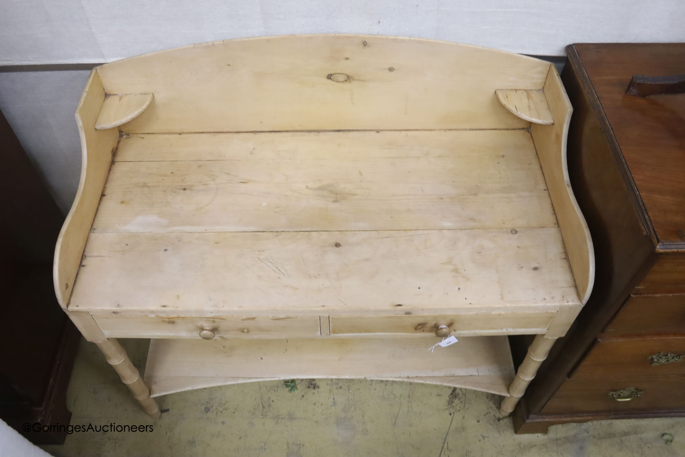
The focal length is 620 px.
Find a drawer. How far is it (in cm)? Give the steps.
Location: (212, 324)
Edge pixels: (96, 322), (318, 328)
Size in pixels = √((318 - 96)² + (328 - 322)²) = 222 px
Real size ≈ 45.3 cm
Distance = focal length · real size / size in pixels = 620 · 45.3 / 222 = 126.5 cm
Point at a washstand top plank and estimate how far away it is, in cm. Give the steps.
Location: (322, 184)
Edge pixels: (79, 188), (564, 184)
Size in pixels = √((564 - 79)² + (188 - 184)²) = 485 px
Real size ≈ 107.5 cm
Distance = focal length · real size / size in pixels = 620 · 107.5 / 485 = 137.4 cm
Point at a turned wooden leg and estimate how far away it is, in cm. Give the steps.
Location: (527, 372)
Edge pixels: (502, 414), (546, 338)
Size in pixels = √((546 - 502)² + (414 - 338)²) = 88 px
Real size ≈ 20.6 cm
Distance = focal length · real size / size in pixels = 620 · 20.6 / 88 = 145.1 cm
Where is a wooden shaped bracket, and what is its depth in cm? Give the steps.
Location: (121, 109)
Edge pixels: (95, 122), (151, 94)
Size in pixels = √((151 - 95)² + (122 - 94)²) = 63 px
Real size ≈ 14.3 cm
Distance = focal length · real size / size in pixels = 620 · 14.3 / 63 = 140.7 cm
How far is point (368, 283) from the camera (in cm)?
124.1
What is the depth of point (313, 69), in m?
1.430
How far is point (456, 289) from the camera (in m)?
1.235
